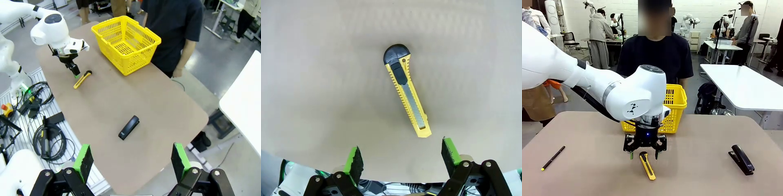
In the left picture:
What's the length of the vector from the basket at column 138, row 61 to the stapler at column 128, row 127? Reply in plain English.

35.6 centimetres

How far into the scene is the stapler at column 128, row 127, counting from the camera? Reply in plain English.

That's 62.9 centimetres.

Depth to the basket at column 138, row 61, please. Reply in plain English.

The depth is 77.4 centimetres.

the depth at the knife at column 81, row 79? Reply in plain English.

About 80.1 centimetres from the camera.

